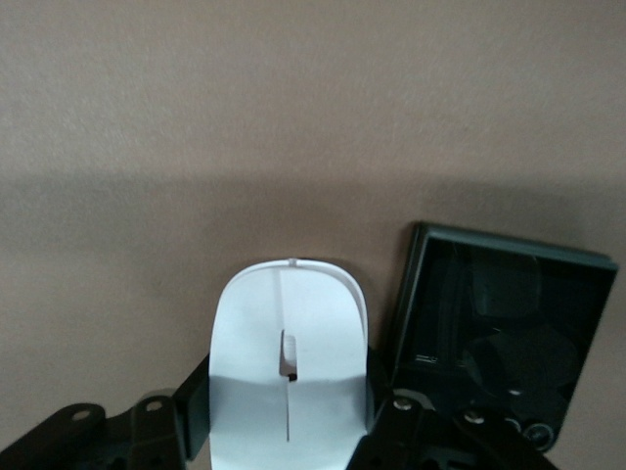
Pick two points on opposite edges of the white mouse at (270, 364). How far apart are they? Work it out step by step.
True size ≈ 5.6 cm
Endpoints: (209, 364), (365, 364)
Apparent size = 365 - 209 = 156 px
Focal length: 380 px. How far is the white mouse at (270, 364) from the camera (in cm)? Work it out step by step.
Distance = focal length * true size / apparent size = 380 * 5.6 / 156 = 13.6 cm
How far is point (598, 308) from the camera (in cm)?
14.1
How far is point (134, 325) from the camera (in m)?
0.148
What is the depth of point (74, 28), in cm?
12.9
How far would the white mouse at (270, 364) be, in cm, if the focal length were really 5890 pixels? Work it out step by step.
Distance = focal length * true size / apparent size = 5890 * 5.6 / 156 = 211.4 cm
